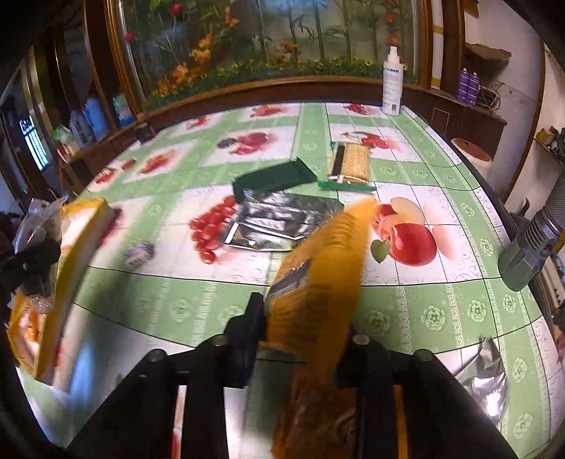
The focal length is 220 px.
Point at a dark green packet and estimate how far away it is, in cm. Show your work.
Pixel: (272, 178)
Endpoints: (232, 191), (309, 169)
Apparent size = sqrt((309 - 232)^2 + (191 - 169)^2) = 80 px
True size: about 9.7 cm
Depth = focal length * true size / apparent size = 220 * 9.7 / 80 = 26.7 cm
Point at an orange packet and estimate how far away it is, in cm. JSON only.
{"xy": [317, 416], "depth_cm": 8.9}
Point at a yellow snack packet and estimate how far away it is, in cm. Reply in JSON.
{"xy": [325, 268], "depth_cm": 8.8}
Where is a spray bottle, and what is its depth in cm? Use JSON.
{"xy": [392, 84], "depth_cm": 34.2}
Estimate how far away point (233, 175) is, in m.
0.278
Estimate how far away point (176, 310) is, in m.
0.160
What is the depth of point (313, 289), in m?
0.087
